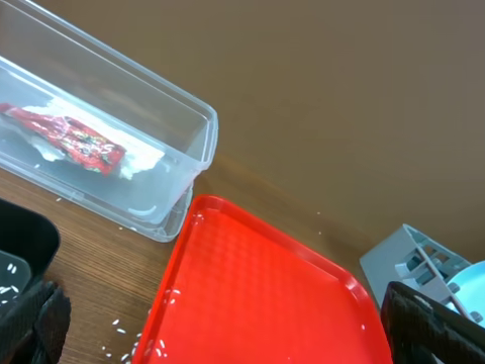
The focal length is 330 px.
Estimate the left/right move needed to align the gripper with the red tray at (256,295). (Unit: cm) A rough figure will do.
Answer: That's 3 cm right.
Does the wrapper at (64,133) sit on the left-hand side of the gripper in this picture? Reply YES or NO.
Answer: YES
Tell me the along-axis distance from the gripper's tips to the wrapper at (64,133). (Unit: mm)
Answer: Roughly 234 mm.
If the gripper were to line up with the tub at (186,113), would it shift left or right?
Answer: Hmm, left.
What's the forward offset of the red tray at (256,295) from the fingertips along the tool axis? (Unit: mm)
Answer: About 207 mm, forward only.
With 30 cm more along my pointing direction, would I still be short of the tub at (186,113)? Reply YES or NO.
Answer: YES
